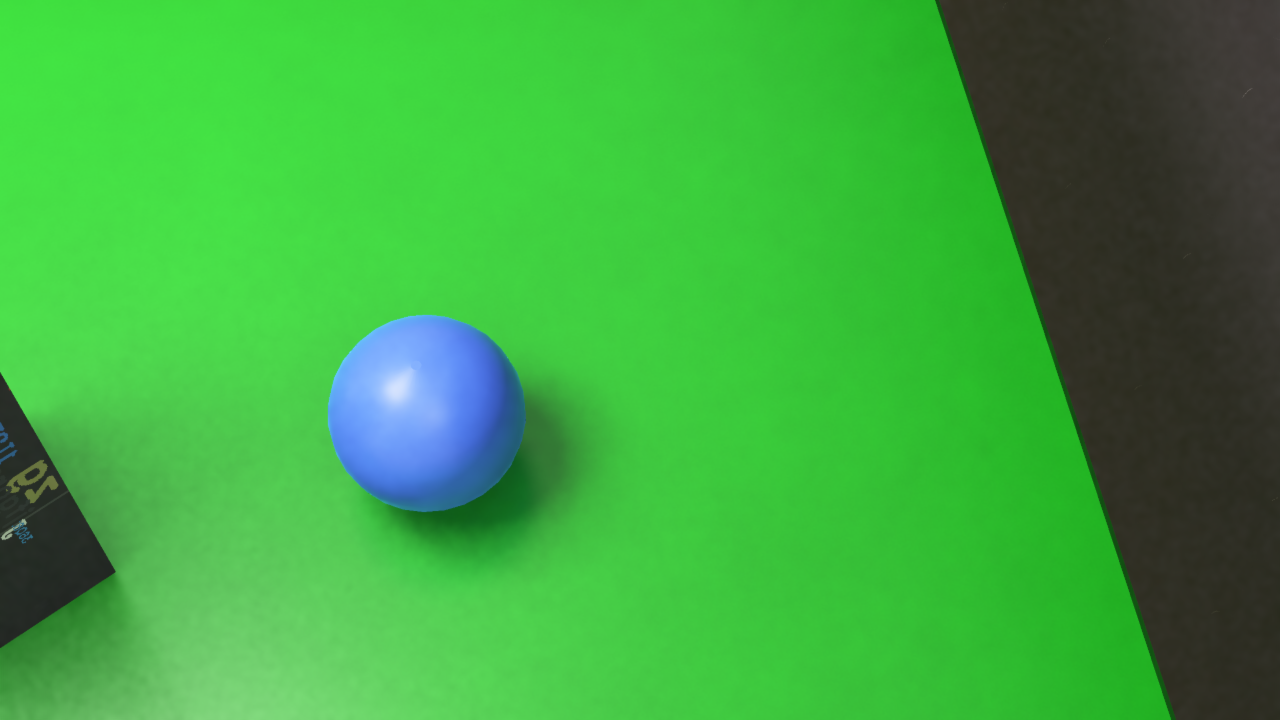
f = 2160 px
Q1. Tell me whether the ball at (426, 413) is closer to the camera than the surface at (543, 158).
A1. Yes.

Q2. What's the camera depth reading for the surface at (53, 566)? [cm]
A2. 60.7

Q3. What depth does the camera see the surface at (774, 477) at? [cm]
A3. 64.2

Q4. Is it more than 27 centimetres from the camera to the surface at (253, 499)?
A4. Yes.

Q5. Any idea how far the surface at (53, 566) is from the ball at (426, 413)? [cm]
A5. 11.5

